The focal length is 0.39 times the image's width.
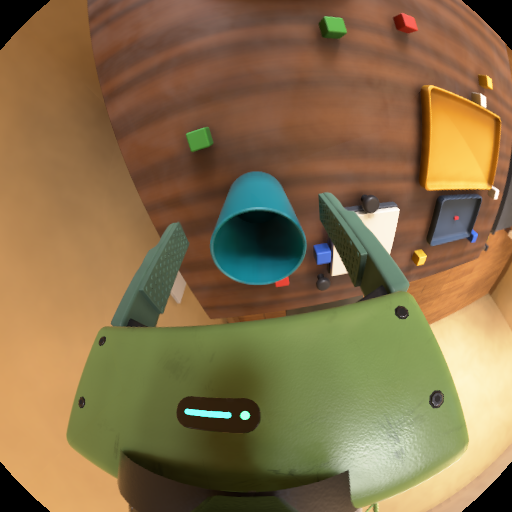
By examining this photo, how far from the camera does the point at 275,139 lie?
17.5cm

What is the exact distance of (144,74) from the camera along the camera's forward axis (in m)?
0.117

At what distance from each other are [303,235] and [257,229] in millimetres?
94

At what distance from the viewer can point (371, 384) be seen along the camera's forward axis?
3.0cm

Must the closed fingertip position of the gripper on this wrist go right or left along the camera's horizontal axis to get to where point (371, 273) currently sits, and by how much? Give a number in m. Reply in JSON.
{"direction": "right", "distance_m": 0.055}

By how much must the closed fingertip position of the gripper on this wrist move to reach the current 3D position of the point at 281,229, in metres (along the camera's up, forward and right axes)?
(-0.001, 0.051, 0.031)

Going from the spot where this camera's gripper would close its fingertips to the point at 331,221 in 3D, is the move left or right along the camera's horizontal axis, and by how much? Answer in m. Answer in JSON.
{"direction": "right", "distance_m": 0.051}

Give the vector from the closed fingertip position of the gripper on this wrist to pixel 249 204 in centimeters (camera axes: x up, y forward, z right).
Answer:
(0.5, -2.3, 0.1)

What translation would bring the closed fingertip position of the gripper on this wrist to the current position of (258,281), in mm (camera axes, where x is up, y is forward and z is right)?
(-48, 15, 7)

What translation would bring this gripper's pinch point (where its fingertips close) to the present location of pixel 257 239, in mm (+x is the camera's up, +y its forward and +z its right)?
(-10, 59, 7)

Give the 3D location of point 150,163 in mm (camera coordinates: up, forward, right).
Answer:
(104, 183, -118)

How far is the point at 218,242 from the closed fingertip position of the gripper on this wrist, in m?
0.031

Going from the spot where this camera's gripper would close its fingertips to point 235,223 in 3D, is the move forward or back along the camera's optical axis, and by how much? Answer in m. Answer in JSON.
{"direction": "forward", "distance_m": 0.063}

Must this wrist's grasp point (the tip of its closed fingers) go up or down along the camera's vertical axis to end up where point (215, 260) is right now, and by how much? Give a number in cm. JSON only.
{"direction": "down", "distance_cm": 3.0}

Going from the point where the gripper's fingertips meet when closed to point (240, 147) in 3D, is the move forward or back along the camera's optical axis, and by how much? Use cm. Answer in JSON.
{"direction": "forward", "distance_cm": 3.6}

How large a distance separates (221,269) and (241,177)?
0.099 meters

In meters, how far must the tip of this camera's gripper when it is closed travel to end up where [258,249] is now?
0.052

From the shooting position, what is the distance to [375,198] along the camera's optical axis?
7.39 inches

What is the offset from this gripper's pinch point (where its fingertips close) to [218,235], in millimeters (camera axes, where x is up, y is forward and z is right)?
(-11, 10, -24)

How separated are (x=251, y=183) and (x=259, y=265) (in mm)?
71
